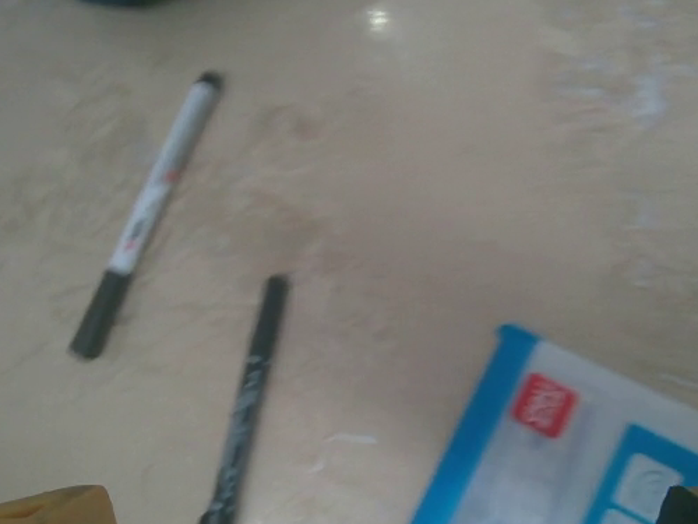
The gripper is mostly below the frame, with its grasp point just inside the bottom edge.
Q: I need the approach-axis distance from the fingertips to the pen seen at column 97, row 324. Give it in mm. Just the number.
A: 146
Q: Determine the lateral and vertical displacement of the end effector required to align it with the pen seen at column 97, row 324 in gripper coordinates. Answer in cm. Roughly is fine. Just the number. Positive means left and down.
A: [13, 4]
